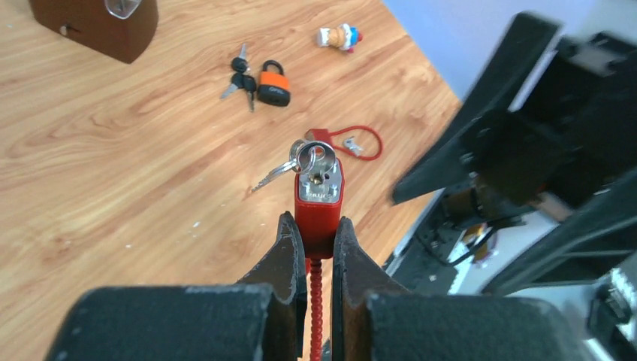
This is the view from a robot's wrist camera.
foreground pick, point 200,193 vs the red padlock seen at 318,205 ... red padlock seen at 318,205
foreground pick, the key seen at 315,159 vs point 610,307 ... key seen at 315,159
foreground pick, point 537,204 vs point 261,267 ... point 261,267
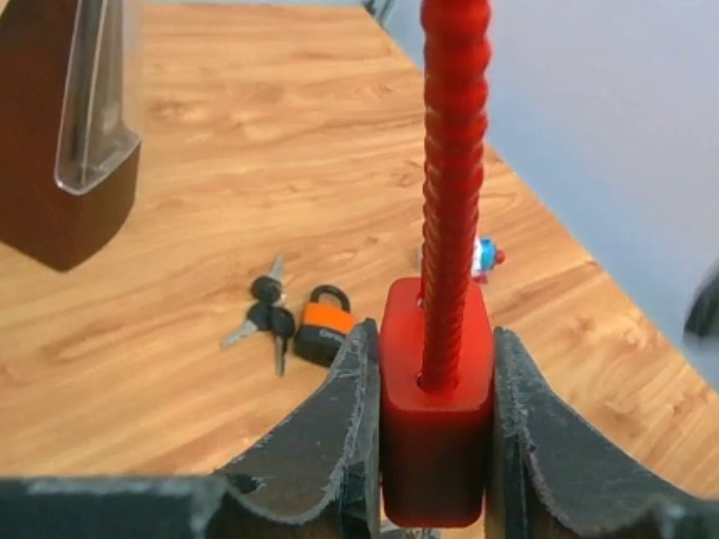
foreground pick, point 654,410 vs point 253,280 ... point 253,280
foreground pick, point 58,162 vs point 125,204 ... point 58,162
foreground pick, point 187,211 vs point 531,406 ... point 531,406
